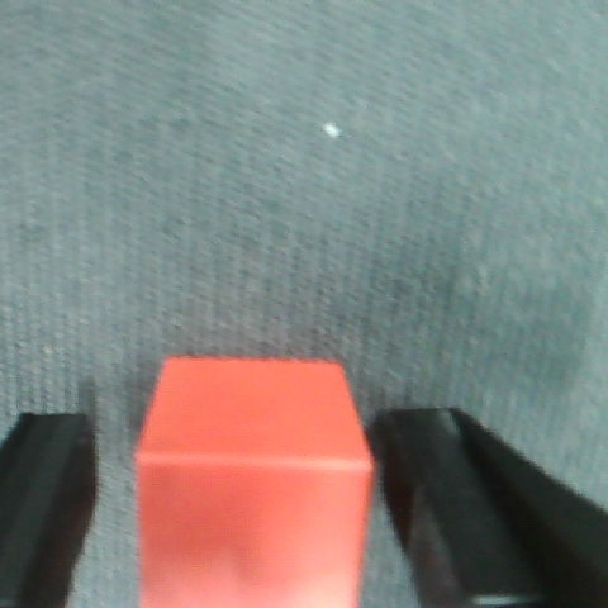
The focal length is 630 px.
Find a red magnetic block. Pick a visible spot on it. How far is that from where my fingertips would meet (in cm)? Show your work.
Where the fingertips would meet: pixel (234, 439), depth ~ 12.0 cm
Red magnetic block: pixel (256, 465), depth ~ 8.9 cm
Ahead = object depth - fingertip depth = 8.9 - 12.0 = -3.1 cm
Right of the fingertips ~ 0.3 cm
Down from the fingertips ~ -0.4 cm
Straight-line distance = sqrt(ahead**2 + right**2 + down**2) = sqrt((-3.1)**2 + 0.3**2 + (-0.4)**2) = 3.1 cm
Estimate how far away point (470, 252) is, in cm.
11.5
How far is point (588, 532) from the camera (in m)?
0.079
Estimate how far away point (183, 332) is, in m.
0.122
